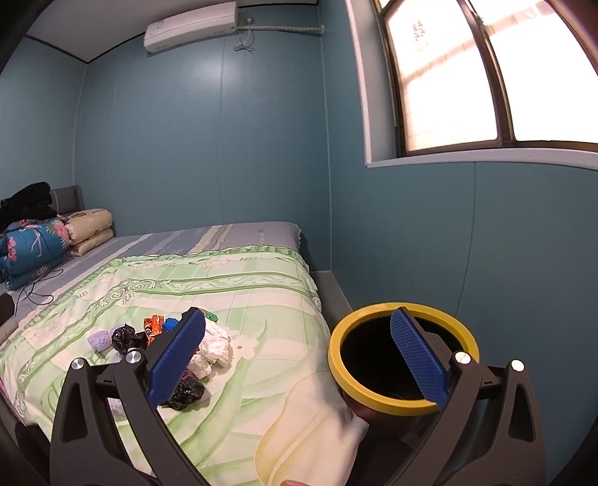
Operator: For pixel (428, 76) and pixel (368, 122), whose distance to the camera is larger?
(1) pixel (368, 122)
(2) pixel (428, 76)
Robot: 1
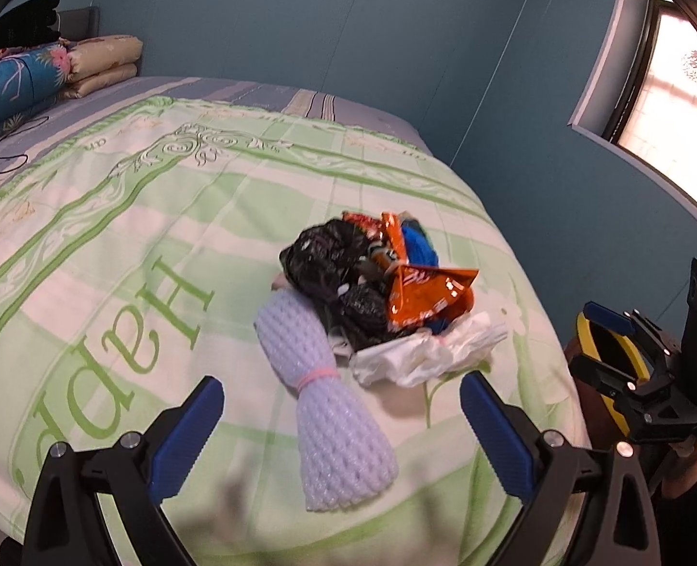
Operator: For pixel (202, 369) and pixel (539, 340), whose distance to the camera is larger?
(1) pixel (202, 369)
(2) pixel (539, 340)
Robot: 2
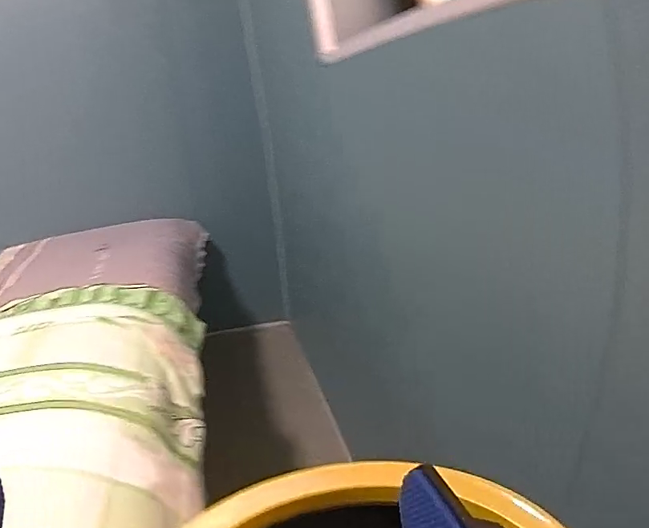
Operator: For pixel (238, 156) and pixel (510, 334), whose distance to the camera is larger?
(1) pixel (238, 156)
(2) pixel (510, 334)
Robot: 1
